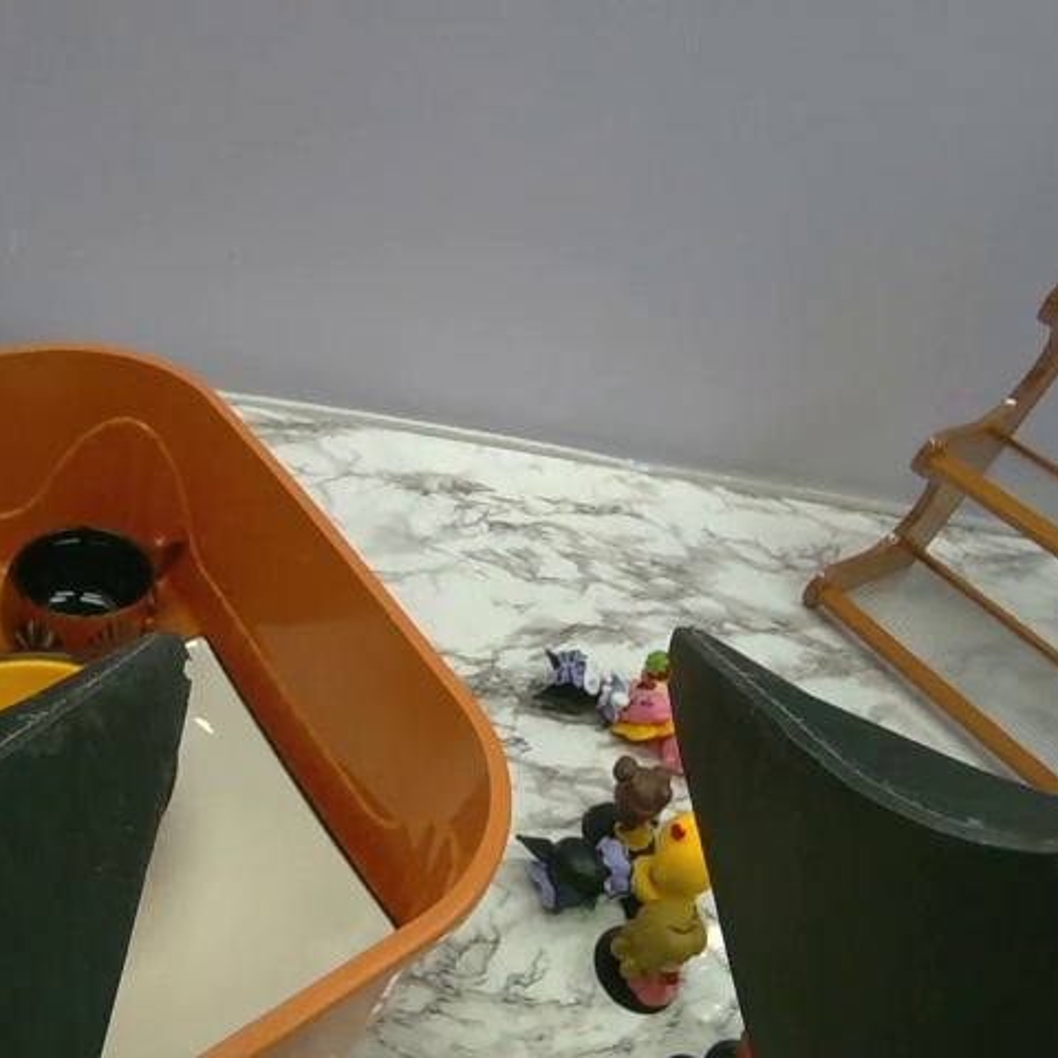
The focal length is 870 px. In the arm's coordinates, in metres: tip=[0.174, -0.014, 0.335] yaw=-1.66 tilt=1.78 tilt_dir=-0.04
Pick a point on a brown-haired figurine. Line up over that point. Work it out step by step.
Brown-haired figurine: pixel (642, 953)
Spot straight below the gripper: (306, 1030)
Gap right in the picture ≈ 0.170 m
Gap up in the picture ≈ 0.106 m
Picture right, in the arm's axes = (cos(yaw), sin(yaw)) = (cos(-1.66), sin(-1.66)) = (-0.089, -0.996)
Picture up, in the arm's axes = (-sin(yaw), cos(yaw)) = (0.996, -0.089)
Move = gap right × picture right + gap up × picture up = 0.170 × (-0.089, -0.996) + 0.106 × (0.996, -0.089) = (0.090, -0.179) m
Target = tip + move = (0.174, -0.014) + (0.090, -0.179) = (0.264, -0.193) m
Distance to move = √(0.090² + (-0.179)²) = 0.200 m
Lined up before moving (within 0.02 m)? 0.200 ≥ 0.02, so no
